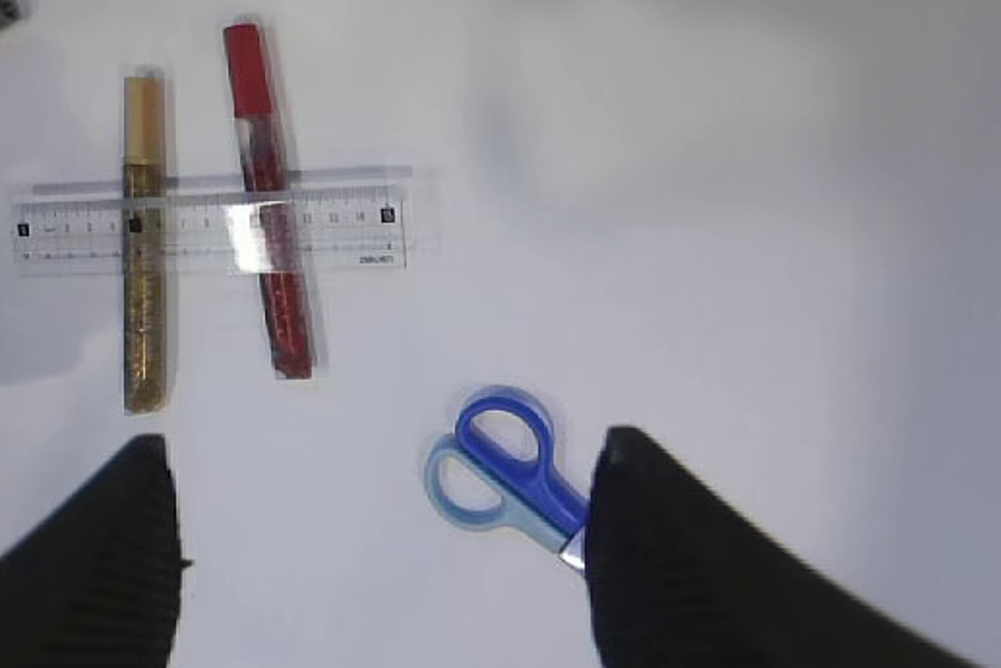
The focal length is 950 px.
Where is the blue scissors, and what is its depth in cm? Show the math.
Position in the image: (539, 506)
Endpoints: (501, 526), (545, 410)
Size in pixels = √((545 - 501)² + (526 - 410)²) = 124 px
Physical size ≈ 4.5 cm
Distance from the camera = focal length · physical size / size in pixels = 950 · 4.5 / 124 = 34.5 cm
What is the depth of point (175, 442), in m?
0.382
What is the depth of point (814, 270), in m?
0.298
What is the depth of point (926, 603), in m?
0.299
